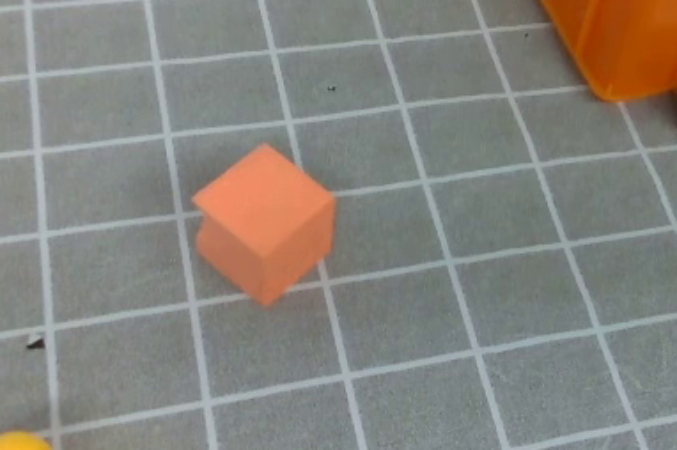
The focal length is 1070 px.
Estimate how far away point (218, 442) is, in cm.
36.8
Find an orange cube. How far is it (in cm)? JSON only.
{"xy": [268, 225], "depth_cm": 37.7}
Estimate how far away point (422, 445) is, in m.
0.377
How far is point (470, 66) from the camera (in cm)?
48.6
